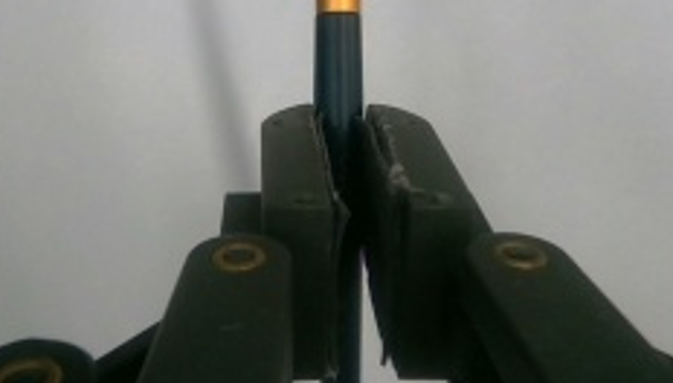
How far apart, point to point, are the spot at pixel [27, 39] and the spot at pixel [239, 82]? Use inches.
Answer:
roughly 2.3 inches
Would you say the spot at pixel [53, 265] is behind the spot at pixel [410, 210], depth-wise, from the camera's view? True or false?
Answer:
true
what's the real distance the spot at pixel [53, 265] to the spot at pixel [410, 210]
Use inches.
Answer:
roughly 4.1 inches
The spot at pixel [13, 134] further away than the spot at pixel [424, 207]? True or false?
Answer:
true
From the camera, how far is the spot at pixel [85, 53]? Use inches.
Answer:
roughly 6.4 inches
What's the distance from my viewpoint to the spot at pixel [27, 39]? Use inches.
Answer:
roughly 6.4 inches
Tell me the distance from the viewpoint to the spot at pixel [239, 82]. Use inches.
Answer:
roughly 6.6 inches
